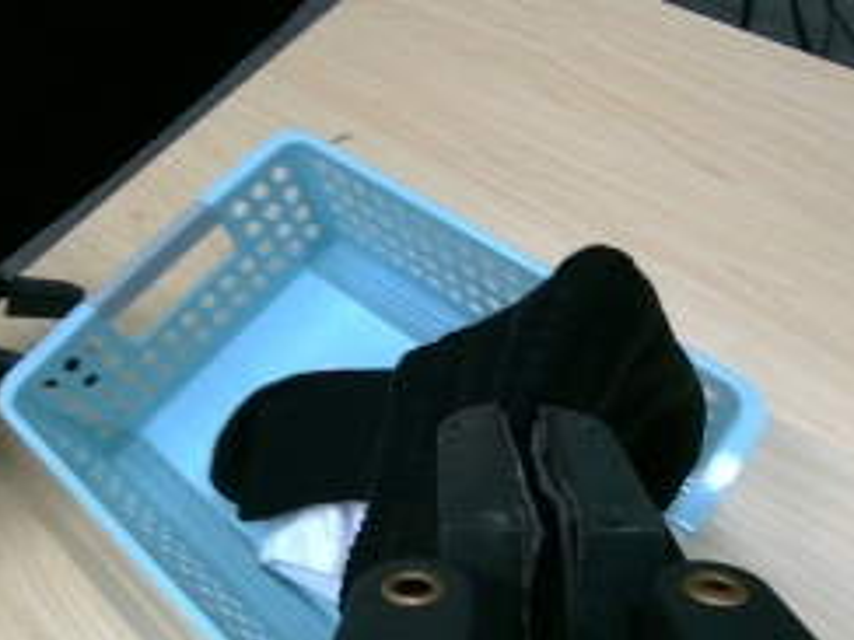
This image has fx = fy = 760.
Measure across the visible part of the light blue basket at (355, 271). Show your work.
True size ~ 21.8 cm
Opposite edges: (137, 562), (370, 168)
Size in the image = sqrt((370 - 137)**2 + (562 - 168)**2) = 458 px
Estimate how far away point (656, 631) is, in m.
0.07
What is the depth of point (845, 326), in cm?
39.2
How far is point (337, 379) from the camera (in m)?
0.40
